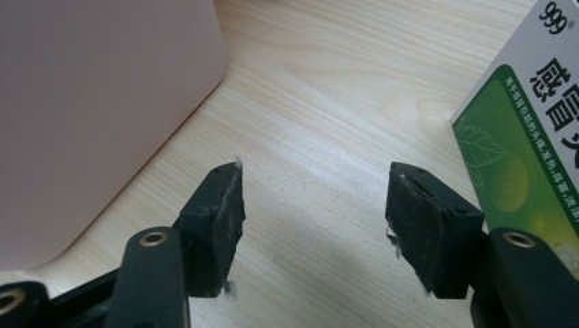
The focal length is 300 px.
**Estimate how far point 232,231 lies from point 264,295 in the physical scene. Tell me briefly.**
Point 232,231 lies at a distance from point 264,295 of about 48 mm.

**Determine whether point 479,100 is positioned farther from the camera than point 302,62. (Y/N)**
N.

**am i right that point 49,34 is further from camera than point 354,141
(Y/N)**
N.

